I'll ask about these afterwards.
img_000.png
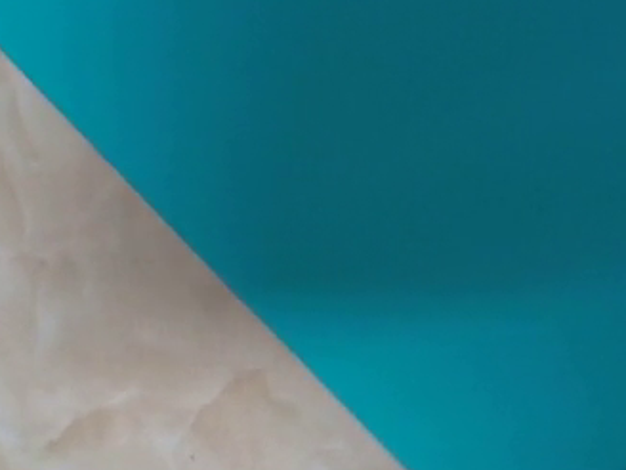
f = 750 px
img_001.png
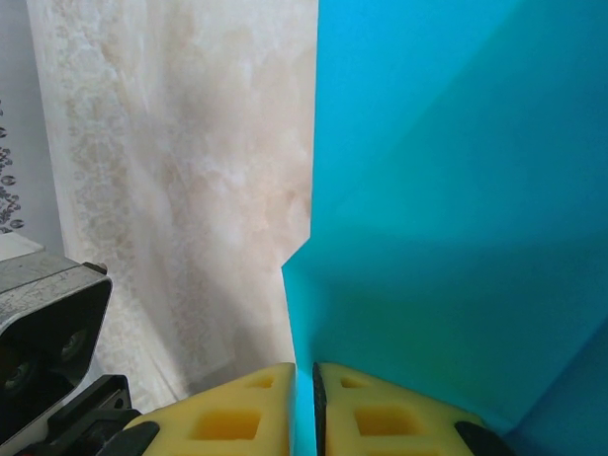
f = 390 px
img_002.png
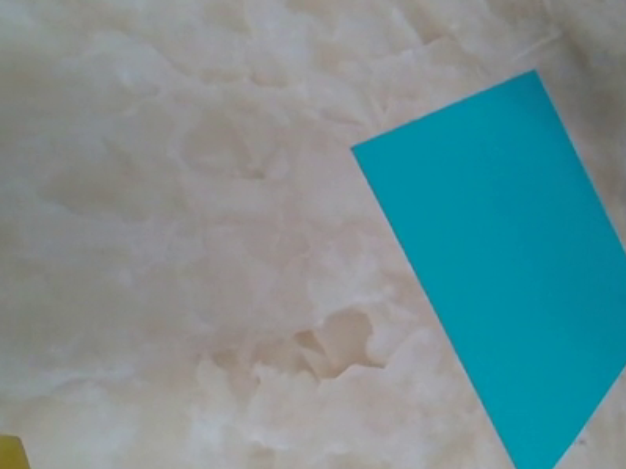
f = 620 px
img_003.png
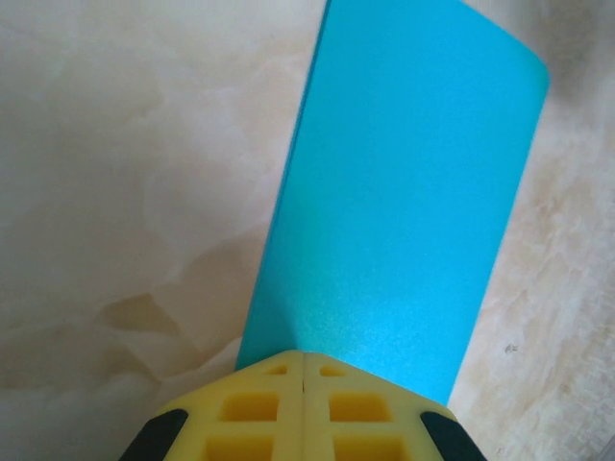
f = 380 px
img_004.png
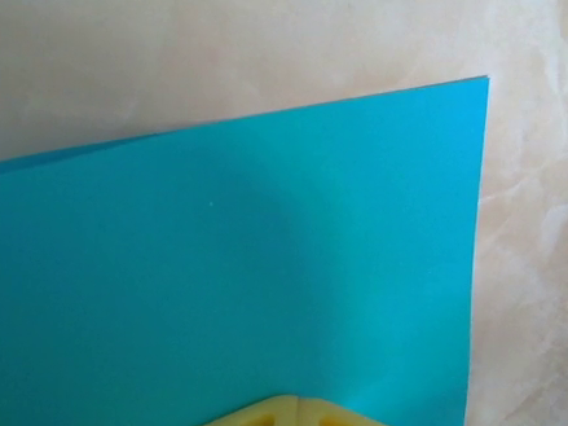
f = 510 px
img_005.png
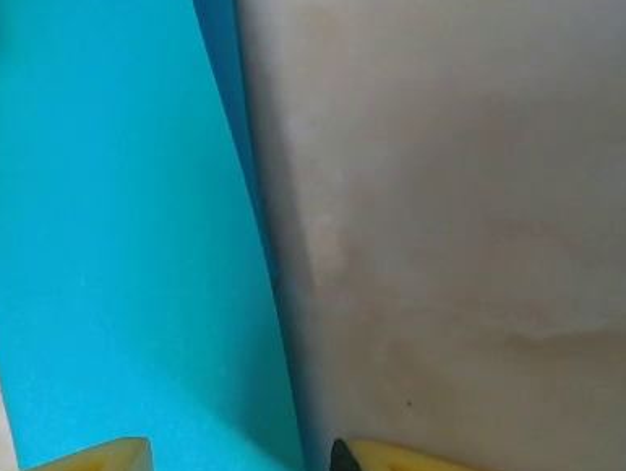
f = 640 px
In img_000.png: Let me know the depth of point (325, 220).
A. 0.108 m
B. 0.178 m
A.
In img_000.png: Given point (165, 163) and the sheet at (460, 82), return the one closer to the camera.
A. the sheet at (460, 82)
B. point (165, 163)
A.
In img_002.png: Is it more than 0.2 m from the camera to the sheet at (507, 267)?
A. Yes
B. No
A.
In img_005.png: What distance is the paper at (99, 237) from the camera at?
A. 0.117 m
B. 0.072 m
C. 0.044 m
A.
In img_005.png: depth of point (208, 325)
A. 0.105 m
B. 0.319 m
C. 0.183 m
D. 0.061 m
A.
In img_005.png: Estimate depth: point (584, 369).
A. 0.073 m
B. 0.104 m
A.
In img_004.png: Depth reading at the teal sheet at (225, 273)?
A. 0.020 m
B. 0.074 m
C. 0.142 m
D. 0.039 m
B.
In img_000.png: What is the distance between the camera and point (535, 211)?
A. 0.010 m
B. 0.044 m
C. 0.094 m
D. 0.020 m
C.
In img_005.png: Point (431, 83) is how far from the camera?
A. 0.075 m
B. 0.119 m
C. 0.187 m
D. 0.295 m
A.
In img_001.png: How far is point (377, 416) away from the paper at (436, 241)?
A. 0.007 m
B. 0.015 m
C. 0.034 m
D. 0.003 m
C.
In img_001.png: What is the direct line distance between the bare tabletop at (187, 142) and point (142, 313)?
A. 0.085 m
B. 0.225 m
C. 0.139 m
C.
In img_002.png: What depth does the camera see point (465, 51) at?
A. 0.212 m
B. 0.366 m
B.
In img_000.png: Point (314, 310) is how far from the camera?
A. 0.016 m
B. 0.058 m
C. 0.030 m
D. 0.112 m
D.
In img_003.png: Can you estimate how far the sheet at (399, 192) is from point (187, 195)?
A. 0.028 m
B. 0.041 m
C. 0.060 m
C.
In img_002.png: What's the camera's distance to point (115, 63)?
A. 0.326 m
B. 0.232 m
B.
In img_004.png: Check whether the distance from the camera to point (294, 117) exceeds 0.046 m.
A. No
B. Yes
B.
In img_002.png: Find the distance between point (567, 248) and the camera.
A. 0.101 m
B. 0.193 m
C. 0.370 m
C.
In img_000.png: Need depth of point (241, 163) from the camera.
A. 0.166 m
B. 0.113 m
B.
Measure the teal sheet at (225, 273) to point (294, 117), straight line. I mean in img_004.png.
0.025 m
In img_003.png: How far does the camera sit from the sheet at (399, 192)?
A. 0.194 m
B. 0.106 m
B.
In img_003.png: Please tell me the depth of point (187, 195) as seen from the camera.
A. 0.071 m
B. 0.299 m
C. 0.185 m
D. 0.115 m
A.
